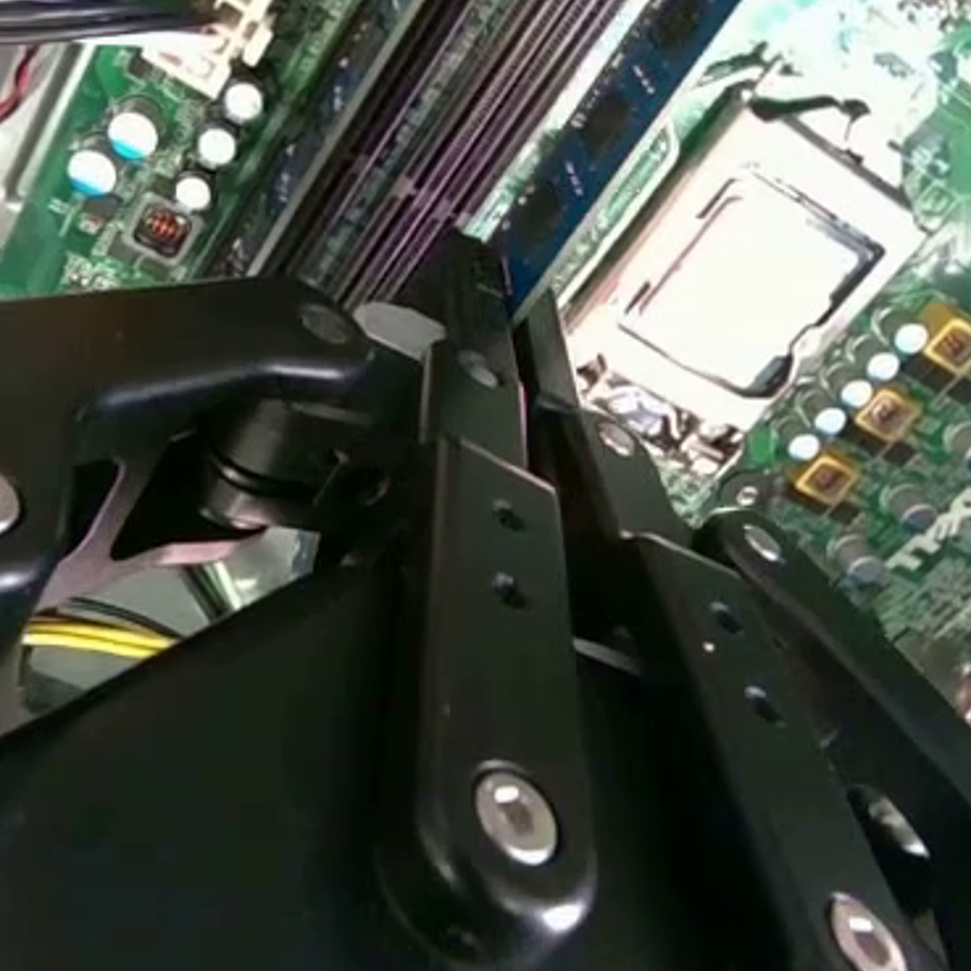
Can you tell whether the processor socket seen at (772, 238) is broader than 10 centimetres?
No
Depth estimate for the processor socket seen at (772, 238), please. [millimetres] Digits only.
186
